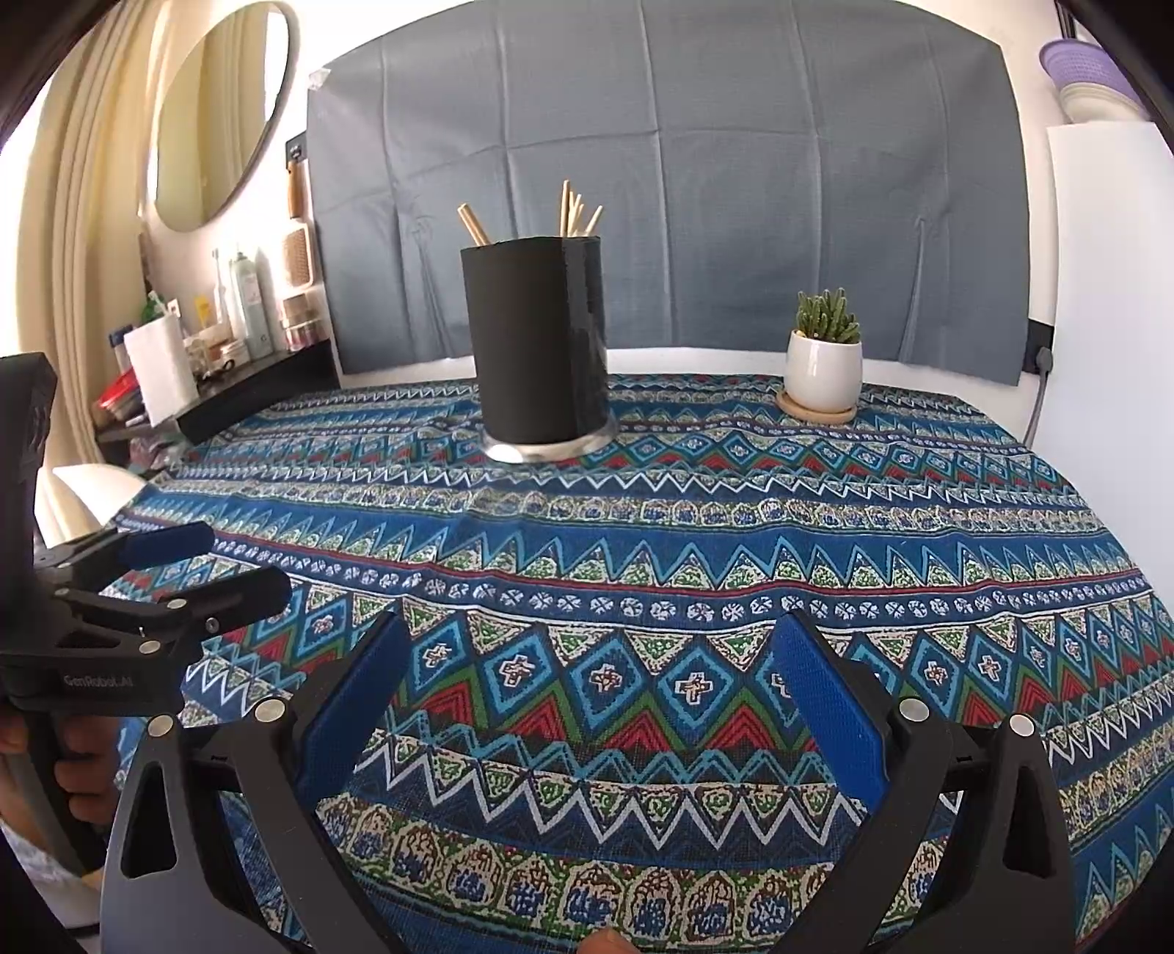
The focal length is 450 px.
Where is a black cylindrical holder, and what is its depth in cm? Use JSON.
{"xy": [532, 293], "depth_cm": 28.2}
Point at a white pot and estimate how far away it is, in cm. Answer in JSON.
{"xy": [825, 372], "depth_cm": 35.1}
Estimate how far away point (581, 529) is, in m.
0.26
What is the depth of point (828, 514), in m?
0.25
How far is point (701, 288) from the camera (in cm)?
53.9
